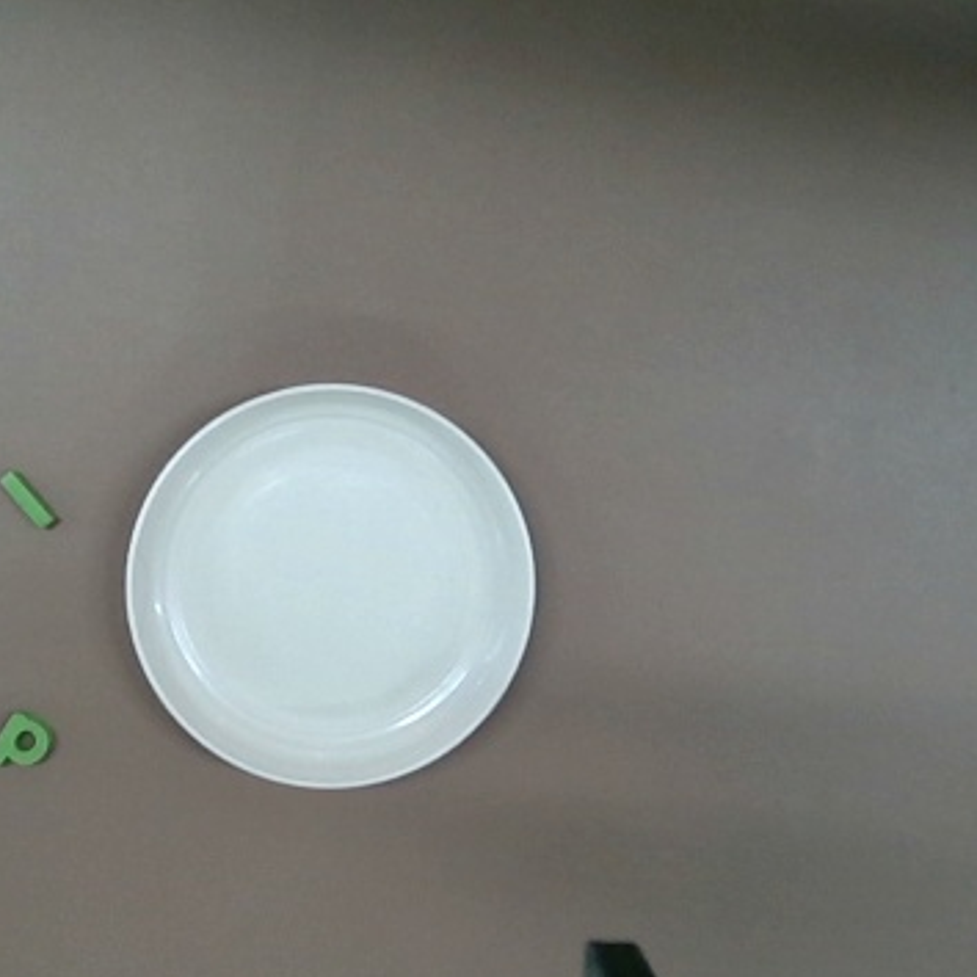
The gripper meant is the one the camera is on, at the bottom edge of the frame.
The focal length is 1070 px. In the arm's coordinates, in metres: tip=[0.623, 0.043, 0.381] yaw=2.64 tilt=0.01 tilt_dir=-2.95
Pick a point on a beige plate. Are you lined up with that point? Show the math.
Beige plate: at (335, 583)
Where the gripper would land: (312, 613)
Offset right in the image ~ 0.012 m
Offset up in the image ~ 0.016 m
Image right, in the arm's axes = (cos(yaw), sin(yaw)) = (cos(2.64), sin(2.64)) = (-0.877, 0.481)
Image up, in the arm's axes = (-sin(yaw), cos(yaw)) = (-0.481, -0.877)
Move = offset right * image right + offset up * image up = 0.012 * (-0.877, 0.481) + 0.016 * (-0.481, -0.877) = (-0.018, -0.008) m
Target = tip + move = (0.623, 0.043) + (-0.018, -0.008) = (0.605, 0.035) m
Length of the move = sqrt((-0.018)**2 + (-0.008)**2) = 0.01970 m
Lined up (within 0.02 m)? 0.01970 < 0.02, so yes
